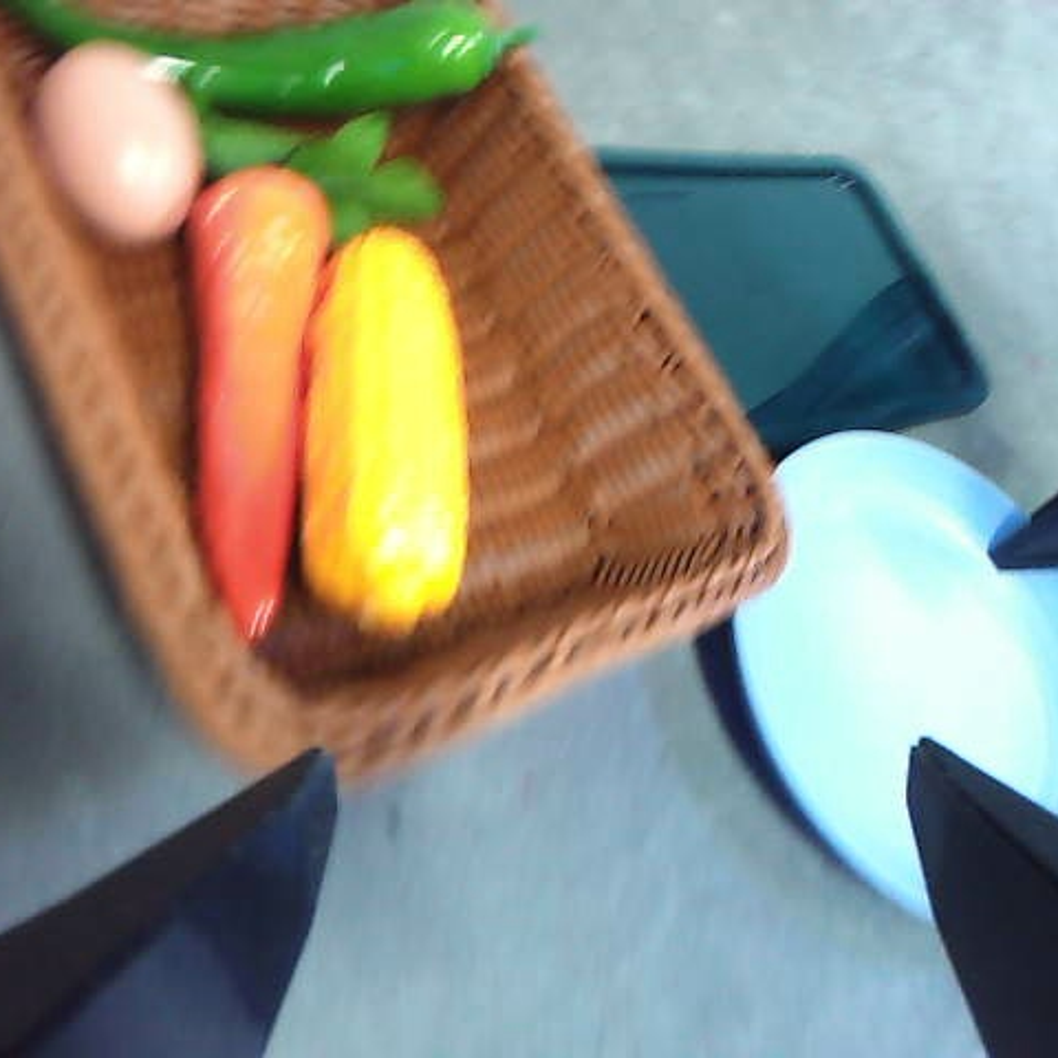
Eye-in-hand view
Straight-line distance, the green pepper near (320, 56) to the corn near (384, 430): 6.3 in.
The range from the camera to the green pepper is 13.8 in.
In the comparison between the black tray and the corn, the closer to the camera is the corn.
The orange-red vegetable lies at roughly 11.4 in from the camera.
The corn has a width of 1.8 in.
